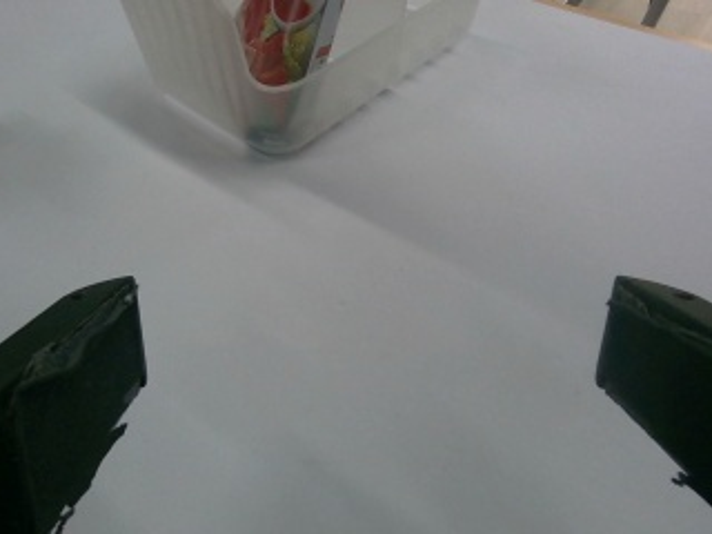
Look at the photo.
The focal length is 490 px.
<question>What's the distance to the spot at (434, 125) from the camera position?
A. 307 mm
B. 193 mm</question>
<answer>A</answer>
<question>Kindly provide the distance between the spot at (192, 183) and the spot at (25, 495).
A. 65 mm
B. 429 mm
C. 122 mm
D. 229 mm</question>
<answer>D</answer>
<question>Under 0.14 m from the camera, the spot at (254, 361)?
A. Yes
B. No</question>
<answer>B</answer>
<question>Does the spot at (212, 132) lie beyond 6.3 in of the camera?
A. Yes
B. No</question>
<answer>A</answer>
